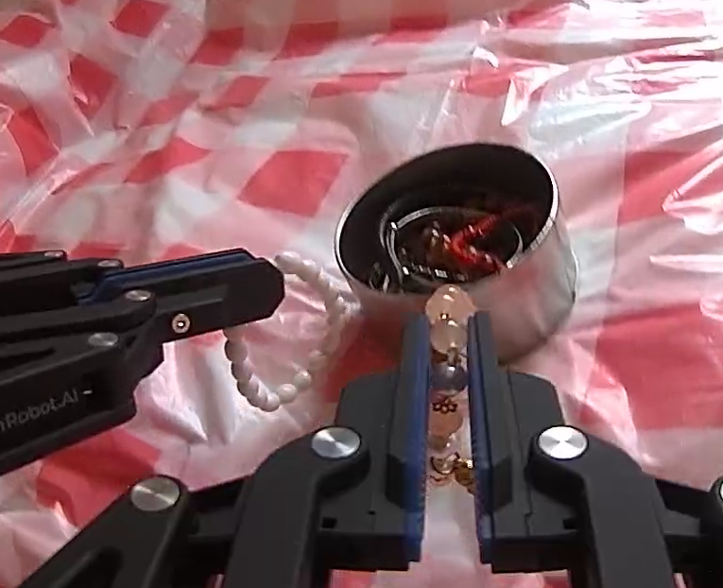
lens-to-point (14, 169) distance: 17.5 in
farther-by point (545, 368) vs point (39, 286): 2.4 in
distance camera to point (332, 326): 10.4 in
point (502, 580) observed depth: 6.6 in
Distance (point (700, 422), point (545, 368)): 2.6 in
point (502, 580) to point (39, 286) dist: 6.5 in
